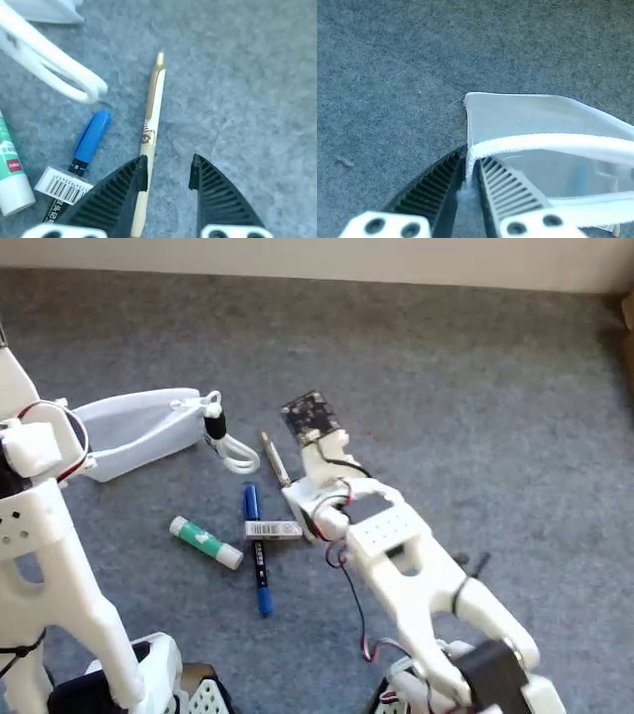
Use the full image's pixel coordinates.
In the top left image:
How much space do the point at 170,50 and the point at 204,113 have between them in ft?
0.202

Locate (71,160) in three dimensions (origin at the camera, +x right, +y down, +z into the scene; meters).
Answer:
(-0.070, 0.031, 0.168)

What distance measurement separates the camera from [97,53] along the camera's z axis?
7.41 inches

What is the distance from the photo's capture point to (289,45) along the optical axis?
7.81 inches

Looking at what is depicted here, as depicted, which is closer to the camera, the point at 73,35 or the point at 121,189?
the point at 121,189

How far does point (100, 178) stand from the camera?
0.166m

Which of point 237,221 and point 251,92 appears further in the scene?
point 251,92

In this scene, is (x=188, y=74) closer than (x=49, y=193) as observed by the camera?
No

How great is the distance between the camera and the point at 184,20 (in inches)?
7.80

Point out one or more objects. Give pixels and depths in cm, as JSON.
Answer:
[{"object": "slim cream pen", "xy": [152, 124], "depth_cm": 16.8}]

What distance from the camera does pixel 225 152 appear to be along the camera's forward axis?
6.83 inches

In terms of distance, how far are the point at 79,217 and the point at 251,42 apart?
7.40 inches

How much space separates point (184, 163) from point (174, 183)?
17 millimetres

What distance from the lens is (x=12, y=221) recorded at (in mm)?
158

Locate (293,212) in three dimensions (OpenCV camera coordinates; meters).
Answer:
(0.095, 0.069, 0.166)

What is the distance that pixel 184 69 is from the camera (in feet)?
0.615

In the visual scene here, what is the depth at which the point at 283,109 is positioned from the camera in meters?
0.184

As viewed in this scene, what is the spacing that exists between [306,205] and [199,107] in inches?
4.28
